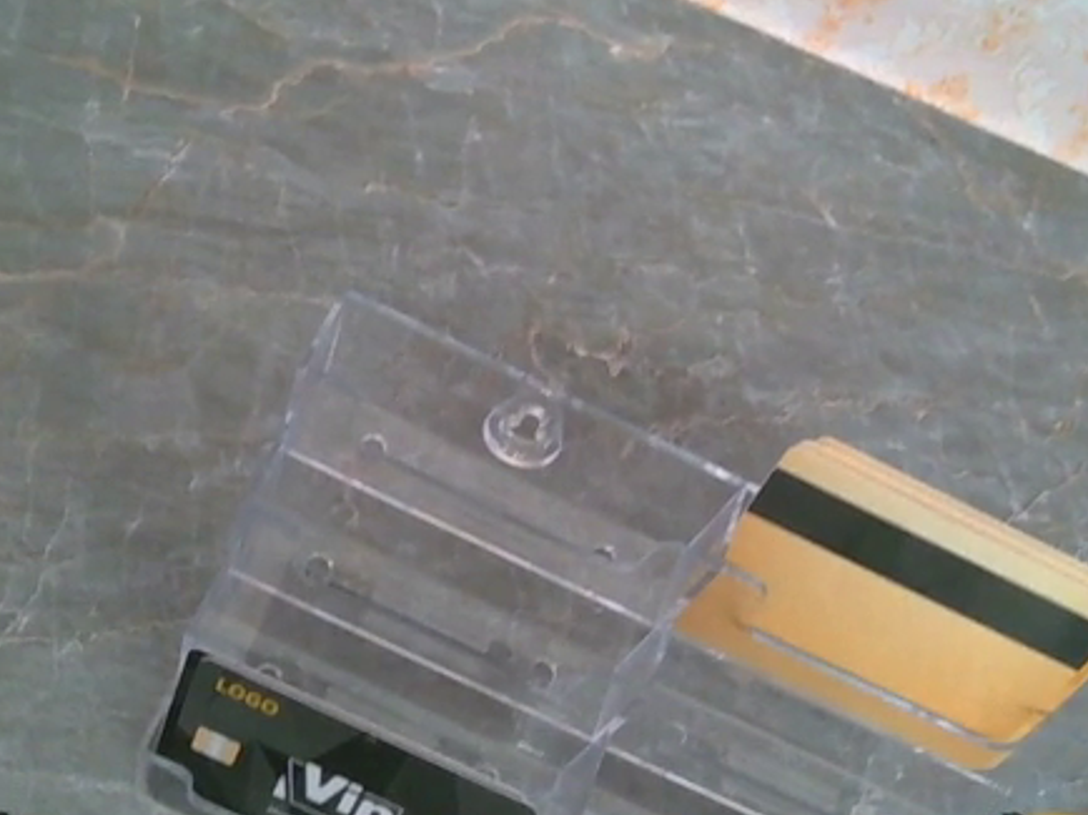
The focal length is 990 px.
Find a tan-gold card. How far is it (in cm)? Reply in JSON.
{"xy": [961, 623], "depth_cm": 22.1}
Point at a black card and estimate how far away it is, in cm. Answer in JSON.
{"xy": [264, 756], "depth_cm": 23.6}
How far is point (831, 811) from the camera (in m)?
0.298
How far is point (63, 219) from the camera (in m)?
0.321
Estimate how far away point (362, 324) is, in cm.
21.9
